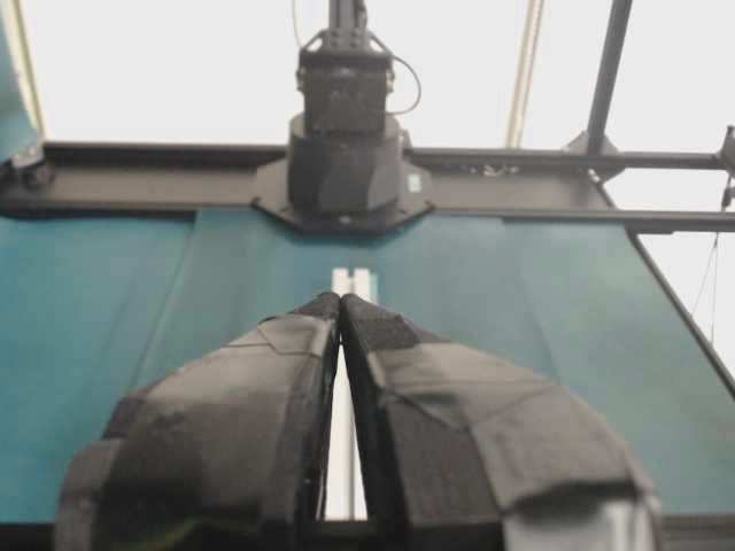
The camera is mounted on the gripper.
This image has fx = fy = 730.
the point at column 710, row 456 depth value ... 46.2 centimeters
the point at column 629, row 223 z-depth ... 72.2 centimeters
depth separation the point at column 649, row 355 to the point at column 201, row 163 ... 24.0 centimeters
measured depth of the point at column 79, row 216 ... 69.4 centimeters
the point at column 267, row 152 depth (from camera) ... 78.5 centimeters
